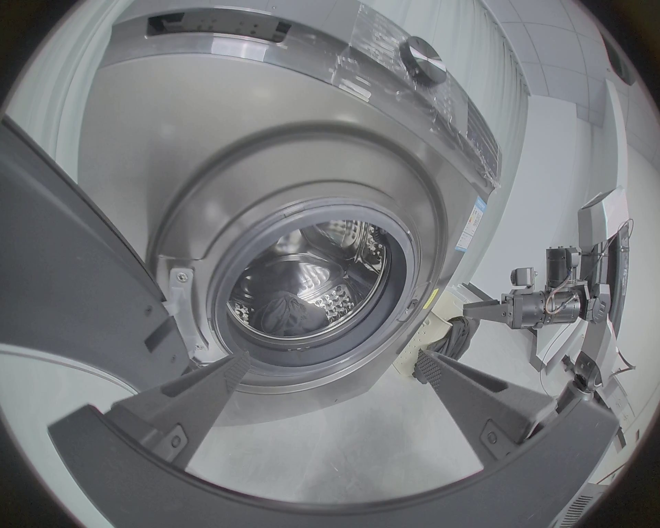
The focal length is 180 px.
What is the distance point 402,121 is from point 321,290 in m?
0.53

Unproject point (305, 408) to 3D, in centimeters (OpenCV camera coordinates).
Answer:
(-6.9, 42.0, 42.6)

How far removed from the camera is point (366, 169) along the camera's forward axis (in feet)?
0.56

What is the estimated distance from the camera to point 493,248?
5.563 ft

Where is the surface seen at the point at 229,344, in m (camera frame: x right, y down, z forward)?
(-0.137, 0.111, 0.212)

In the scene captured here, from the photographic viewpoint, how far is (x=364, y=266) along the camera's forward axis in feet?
1.89

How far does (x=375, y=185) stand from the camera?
0.19 meters

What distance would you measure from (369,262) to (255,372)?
0.44 m

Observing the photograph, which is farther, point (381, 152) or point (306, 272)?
point (306, 272)

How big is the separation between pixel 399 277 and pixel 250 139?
29.2 cm

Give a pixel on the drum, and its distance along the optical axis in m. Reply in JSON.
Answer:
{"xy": [309, 275], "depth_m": 0.577}

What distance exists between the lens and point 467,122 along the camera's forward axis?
16.8cm

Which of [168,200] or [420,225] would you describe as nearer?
[168,200]

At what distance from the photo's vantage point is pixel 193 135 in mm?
94

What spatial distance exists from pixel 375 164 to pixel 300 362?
0.35 m

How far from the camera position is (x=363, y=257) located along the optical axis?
590 millimetres

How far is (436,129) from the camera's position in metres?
0.16

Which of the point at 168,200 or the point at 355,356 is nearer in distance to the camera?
the point at 168,200
